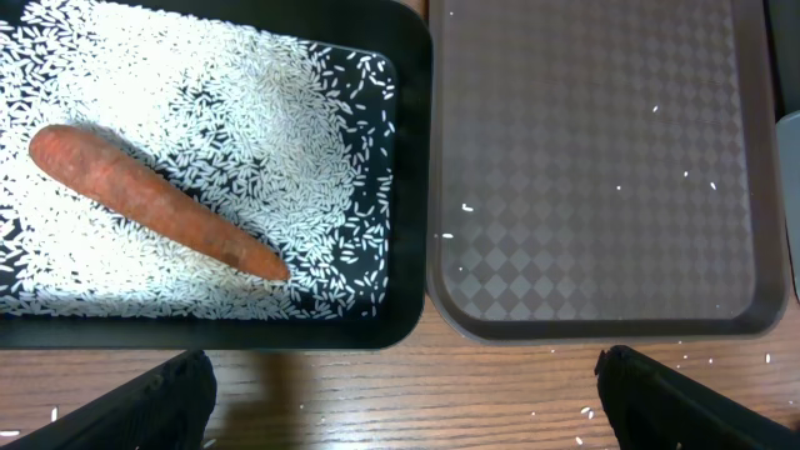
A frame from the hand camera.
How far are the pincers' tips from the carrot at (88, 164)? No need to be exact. about 0.18 m
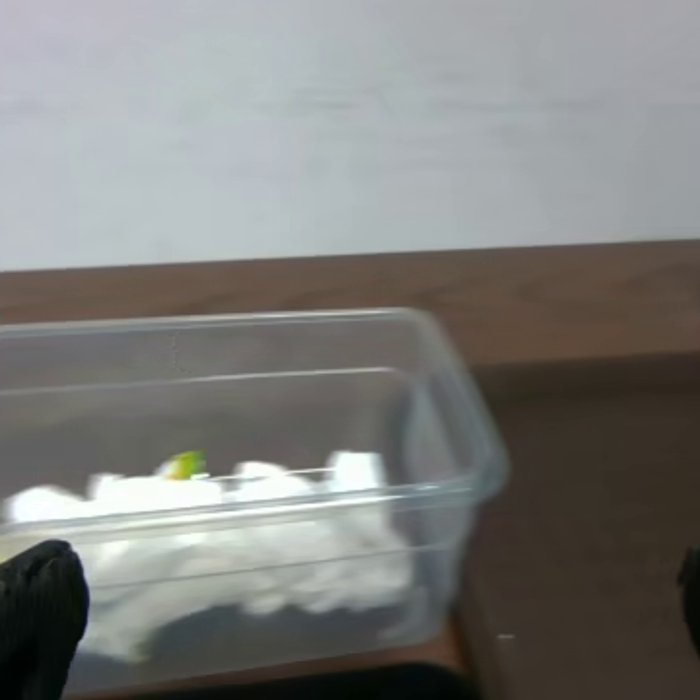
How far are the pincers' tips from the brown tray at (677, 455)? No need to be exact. about 0.34 m
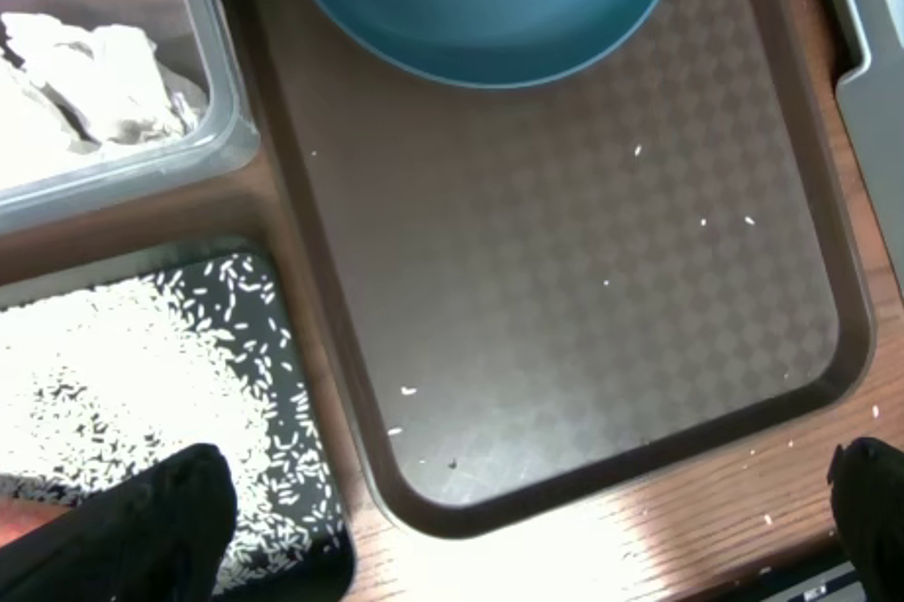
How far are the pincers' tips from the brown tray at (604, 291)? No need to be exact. about 0.27 m
